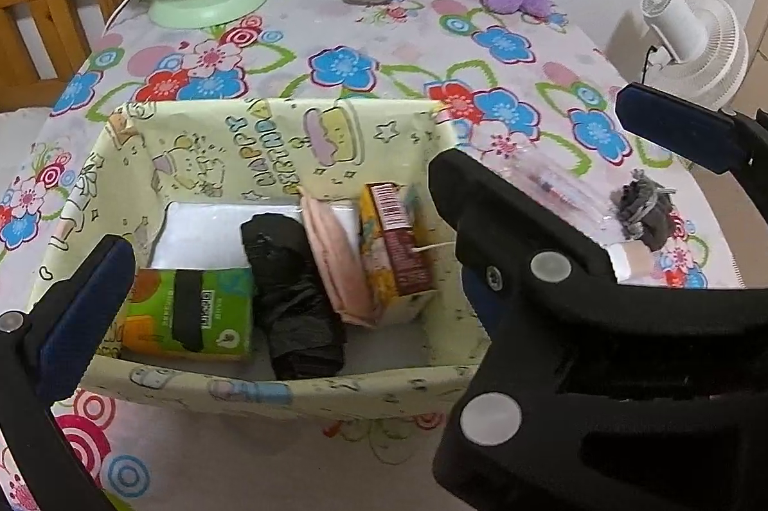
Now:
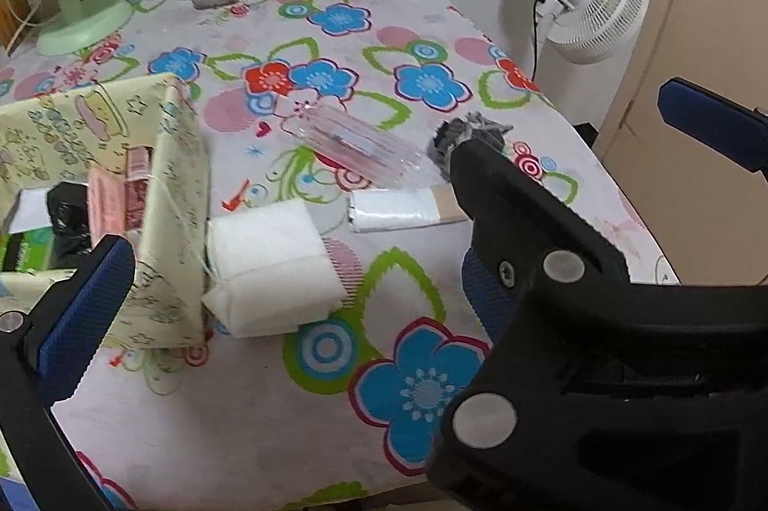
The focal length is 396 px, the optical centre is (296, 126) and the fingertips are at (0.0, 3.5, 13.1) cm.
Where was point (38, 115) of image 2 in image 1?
[241, 123]
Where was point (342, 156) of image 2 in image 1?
[549, 203]
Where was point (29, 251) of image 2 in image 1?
[219, 303]
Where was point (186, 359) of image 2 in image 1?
[417, 422]
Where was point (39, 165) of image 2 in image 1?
[214, 181]
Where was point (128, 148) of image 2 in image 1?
[365, 181]
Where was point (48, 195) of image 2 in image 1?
[242, 227]
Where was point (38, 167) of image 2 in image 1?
[212, 183]
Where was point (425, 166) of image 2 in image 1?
[612, 221]
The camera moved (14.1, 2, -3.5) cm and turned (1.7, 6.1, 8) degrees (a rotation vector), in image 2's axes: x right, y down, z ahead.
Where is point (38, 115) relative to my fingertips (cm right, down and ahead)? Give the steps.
Same point in image 1: (241, 123)
Lens distortion: too large to triangulate
Estimated depth ≈ 25.5 cm
Right of the camera ≈ -19.6 cm
Down from the camera ≈ -0.8 cm
From the fingertips = (right, down, depth) - fingertips = (-19.6, -0.8, 25.5) - (0.0, 3.5, 13.1) = (-19.6, -4.3, 12.4) cm
Between the fingers? no
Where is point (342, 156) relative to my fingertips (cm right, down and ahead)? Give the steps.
Same point in image 1: (549, 203)
Lens distortion: too large to triangulate
Estimated depth ≈ 31.5 cm
Right of the camera = (x - centre x) × depth / focal length = (342 - 296) × 31.5 / 396 = 3.7 cm
Down from the camera = (y - centre y) × depth / focal length = (156 - 126) × 31.5 / 396 = 2.4 cm
From the fingertips = (right, down, depth) - fingertips = (3.7, 2.4, 31.5) - (0.0, 3.5, 13.1) = (3.7, -1.1, 18.4) cm
Between the fingers? no
